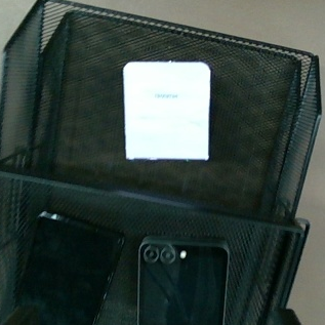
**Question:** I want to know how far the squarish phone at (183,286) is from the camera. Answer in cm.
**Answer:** 31.2 cm

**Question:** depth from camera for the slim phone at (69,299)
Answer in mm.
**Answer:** 326 mm

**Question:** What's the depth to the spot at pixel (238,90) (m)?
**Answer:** 0.413 m

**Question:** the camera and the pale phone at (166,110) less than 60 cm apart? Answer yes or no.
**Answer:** yes

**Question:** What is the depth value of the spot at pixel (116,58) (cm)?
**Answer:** 41.5 cm

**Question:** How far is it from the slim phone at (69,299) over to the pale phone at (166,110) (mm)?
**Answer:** 177 mm

